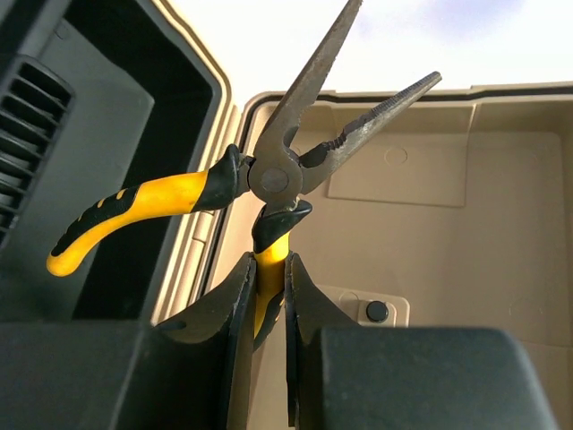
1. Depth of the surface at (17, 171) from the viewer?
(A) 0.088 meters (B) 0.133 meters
(B)
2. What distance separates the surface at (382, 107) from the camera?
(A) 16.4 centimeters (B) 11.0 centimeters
(B)
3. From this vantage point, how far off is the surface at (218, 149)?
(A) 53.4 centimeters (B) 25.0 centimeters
(B)
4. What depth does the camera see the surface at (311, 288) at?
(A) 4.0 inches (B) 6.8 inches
(A)
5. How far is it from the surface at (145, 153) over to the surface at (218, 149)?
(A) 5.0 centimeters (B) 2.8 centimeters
(A)
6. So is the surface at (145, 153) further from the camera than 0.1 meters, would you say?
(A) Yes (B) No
(A)
